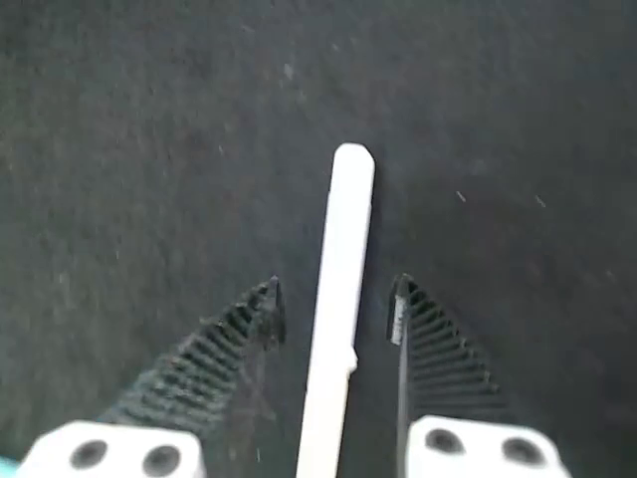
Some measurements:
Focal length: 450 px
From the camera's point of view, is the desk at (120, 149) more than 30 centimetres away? no
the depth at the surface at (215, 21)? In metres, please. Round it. 0.14 metres
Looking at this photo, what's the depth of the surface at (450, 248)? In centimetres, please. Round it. 14 centimetres
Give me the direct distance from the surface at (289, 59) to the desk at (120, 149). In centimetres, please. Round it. 6 centimetres
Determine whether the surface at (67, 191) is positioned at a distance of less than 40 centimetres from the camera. yes
